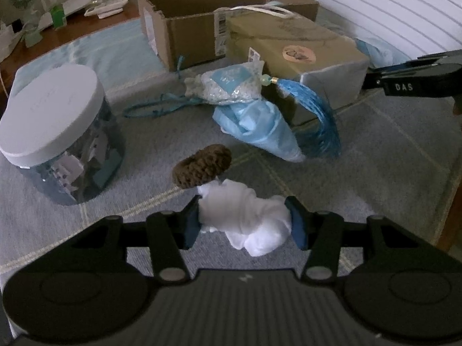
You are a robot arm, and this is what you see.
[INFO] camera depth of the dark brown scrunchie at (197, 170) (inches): 5.7
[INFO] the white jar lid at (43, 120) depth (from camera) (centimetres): 12.5
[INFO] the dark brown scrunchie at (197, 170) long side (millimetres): 40
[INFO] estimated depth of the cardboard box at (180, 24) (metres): 0.230
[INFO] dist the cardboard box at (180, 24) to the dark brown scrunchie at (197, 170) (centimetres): 16.7
